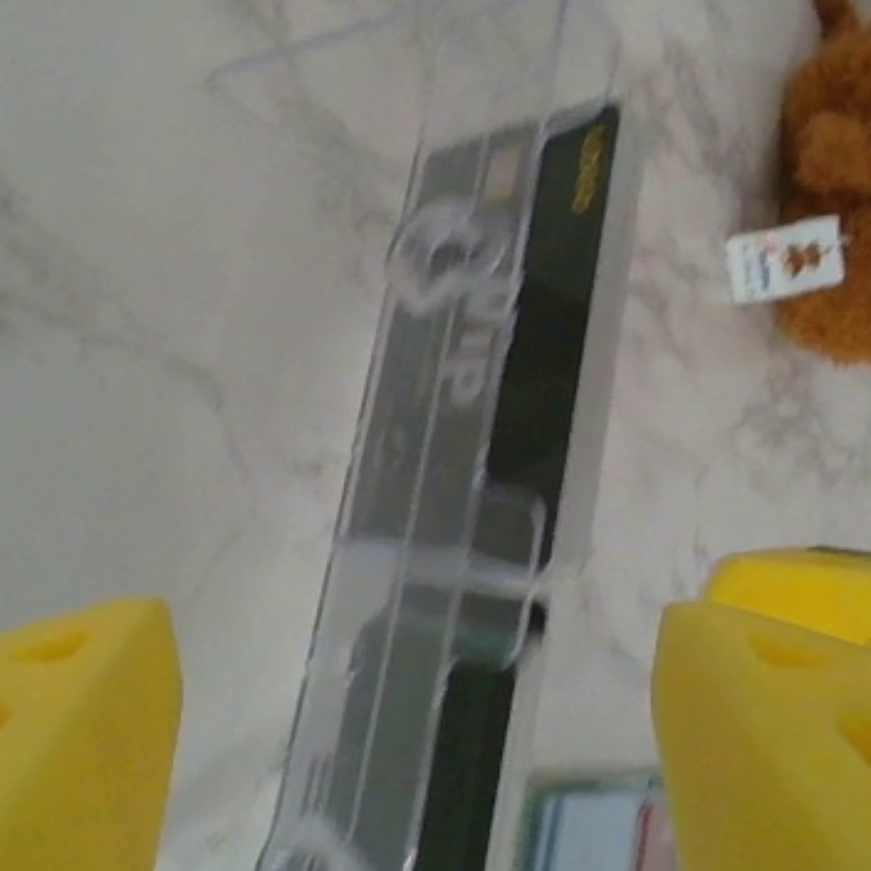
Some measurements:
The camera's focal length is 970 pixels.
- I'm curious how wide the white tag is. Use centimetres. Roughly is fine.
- About 3 centimetres
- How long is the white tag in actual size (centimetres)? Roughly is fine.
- About 5 centimetres
